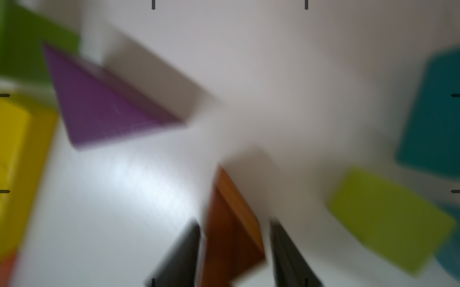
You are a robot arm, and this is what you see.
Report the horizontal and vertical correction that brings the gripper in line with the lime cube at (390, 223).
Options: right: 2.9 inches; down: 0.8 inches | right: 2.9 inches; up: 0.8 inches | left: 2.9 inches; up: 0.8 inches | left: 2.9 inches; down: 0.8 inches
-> right: 2.9 inches; up: 0.8 inches
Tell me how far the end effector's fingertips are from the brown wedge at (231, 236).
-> 0.9 inches.
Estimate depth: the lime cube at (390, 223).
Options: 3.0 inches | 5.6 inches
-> 3.0 inches
